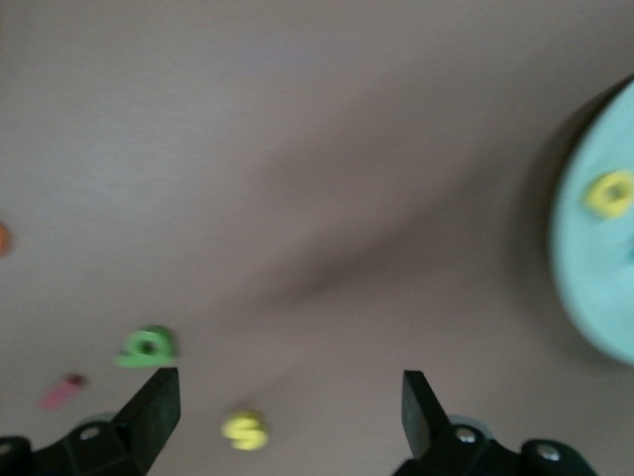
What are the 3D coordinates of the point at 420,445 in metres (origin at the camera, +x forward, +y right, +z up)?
(0.120, 0.032, -0.065)

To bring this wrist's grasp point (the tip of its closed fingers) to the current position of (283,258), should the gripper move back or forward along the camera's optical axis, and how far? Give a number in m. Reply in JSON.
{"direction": "forward", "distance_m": 0.071}

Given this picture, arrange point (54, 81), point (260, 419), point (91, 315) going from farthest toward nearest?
point (260, 419) > point (91, 315) > point (54, 81)

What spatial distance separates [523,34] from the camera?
0.689 ft

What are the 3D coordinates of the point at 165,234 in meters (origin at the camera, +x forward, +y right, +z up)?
(0.228, -0.091, 0.003)

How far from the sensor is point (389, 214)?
0.23 meters

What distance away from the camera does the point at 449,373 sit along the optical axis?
26.1cm

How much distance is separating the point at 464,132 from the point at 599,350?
18.1 centimetres

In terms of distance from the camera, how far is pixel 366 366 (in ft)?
0.84

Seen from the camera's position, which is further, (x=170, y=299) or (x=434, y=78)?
(x=170, y=299)

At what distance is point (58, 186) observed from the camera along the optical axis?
218 millimetres

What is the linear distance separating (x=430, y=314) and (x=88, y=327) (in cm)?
21.8

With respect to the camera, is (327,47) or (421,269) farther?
(421,269)

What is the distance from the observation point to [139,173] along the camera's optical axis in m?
0.22

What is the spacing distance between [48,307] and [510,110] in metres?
0.30

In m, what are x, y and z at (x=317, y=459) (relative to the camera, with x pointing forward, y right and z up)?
(0.273, -0.001, -0.158)

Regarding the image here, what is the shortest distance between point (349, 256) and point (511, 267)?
104 millimetres

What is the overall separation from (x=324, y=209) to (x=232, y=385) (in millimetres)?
132

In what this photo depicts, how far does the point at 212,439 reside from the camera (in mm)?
265

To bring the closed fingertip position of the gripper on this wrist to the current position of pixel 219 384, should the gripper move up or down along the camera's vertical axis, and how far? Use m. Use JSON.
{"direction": "down", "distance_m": 0.036}

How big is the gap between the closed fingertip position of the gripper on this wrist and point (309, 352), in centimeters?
8.9

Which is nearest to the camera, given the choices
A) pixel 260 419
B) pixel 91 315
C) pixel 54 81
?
pixel 54 81

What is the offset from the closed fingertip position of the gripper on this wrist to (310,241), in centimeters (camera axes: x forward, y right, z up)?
(6.9, 0.5, 5.9)

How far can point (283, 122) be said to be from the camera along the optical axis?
0.22 meters

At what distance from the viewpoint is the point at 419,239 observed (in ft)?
0.77

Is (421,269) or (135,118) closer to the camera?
(135,118)

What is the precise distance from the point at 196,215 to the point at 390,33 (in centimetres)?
14.9
